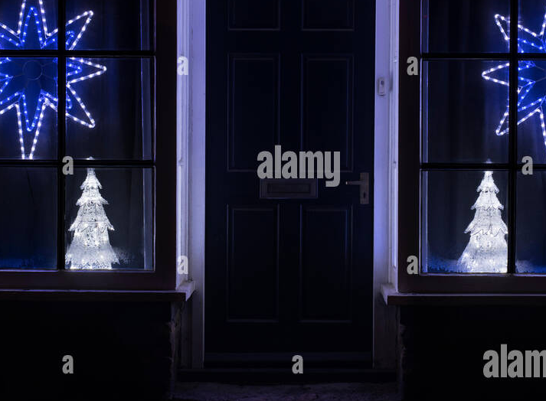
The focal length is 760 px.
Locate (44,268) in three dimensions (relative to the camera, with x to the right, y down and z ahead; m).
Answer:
(-1.31, 0.39, 4.43)

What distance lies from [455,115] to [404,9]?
2.22 feet

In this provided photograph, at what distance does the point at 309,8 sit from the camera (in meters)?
4.72

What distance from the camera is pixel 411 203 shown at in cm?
434

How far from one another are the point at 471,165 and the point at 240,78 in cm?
151

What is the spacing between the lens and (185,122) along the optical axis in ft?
15.4

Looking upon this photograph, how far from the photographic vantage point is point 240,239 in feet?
15.7

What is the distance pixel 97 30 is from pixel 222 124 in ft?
3.02

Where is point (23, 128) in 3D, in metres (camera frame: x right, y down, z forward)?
(-1.43, -0.42, 4.44)

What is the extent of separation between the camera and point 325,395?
4424 mm

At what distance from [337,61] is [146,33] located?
118 cm

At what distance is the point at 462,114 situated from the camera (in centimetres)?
440

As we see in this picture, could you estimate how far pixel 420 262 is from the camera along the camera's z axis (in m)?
4.36

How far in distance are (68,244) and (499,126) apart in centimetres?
258

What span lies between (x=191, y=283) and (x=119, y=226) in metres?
0.56

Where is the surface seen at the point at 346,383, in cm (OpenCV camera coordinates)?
(44, 110, 459)

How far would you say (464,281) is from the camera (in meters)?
4.33

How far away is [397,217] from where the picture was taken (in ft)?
14.4
